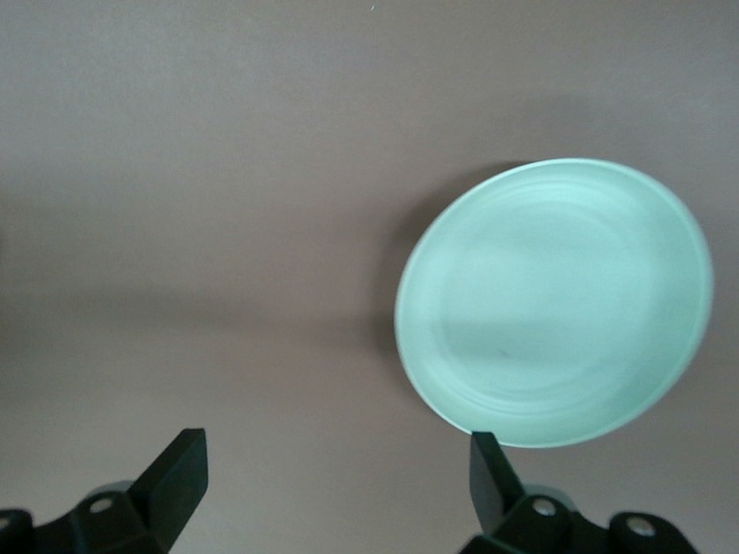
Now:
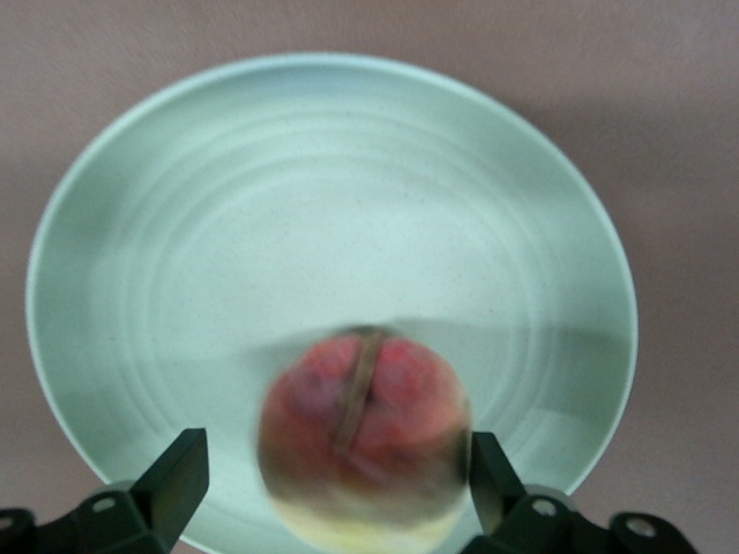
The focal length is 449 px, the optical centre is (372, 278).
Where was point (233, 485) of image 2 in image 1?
[464, 376]
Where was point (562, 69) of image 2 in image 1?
[689, 174]
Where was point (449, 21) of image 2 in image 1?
[643, 143]
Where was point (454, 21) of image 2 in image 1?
[645, 144]
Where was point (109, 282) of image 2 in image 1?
[444, 243]
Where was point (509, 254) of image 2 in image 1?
[647, 260]
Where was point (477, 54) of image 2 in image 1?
[652, 160]
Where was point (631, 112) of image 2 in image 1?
[717, 198]
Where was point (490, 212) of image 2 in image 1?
[642, 237]
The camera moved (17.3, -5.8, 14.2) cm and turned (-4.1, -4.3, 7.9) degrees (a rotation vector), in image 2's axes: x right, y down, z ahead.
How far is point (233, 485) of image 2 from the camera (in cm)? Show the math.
Match in image 1: (464, 376)
Lens distortion: small
With the camera's turn undone = (464, 376) rotated by (4.1, 4.3, -7.9) degrees = (509, 329)
Shift in x = 509 − 233 = 276 px
Pixels from centre = 509 − 372 = 137 px
Depth = (focal length × move right − pixels from centre × move ahead) ÷ shift = (449 × 17.3 − 137 × 14.2) ÷ 276 = (7767.7 − 1945.4) ÷ 276 = 5822.3 ÷ 276 = 21.1 cm
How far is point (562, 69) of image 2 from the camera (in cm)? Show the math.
Match in image 1: (689, 174)
Lens distortion: small
With the camera's turn undone = (689, 174) rotated by (4.1, 4.3, -7.9) degrees = (729, 83)
Shift in x = 729 − 562 = 167 px
Pixels from centre = 729 − 372 = 357 px
Depth = (focal length × move right − pixels from centre × move ahead) ÷ shift = (449 × 17.3 − 357 × 14.2) ÷ 167 = (7767.7 − 5069.4) ÷ 167 = 2698.3 ÷ 167 = 16.2 cm
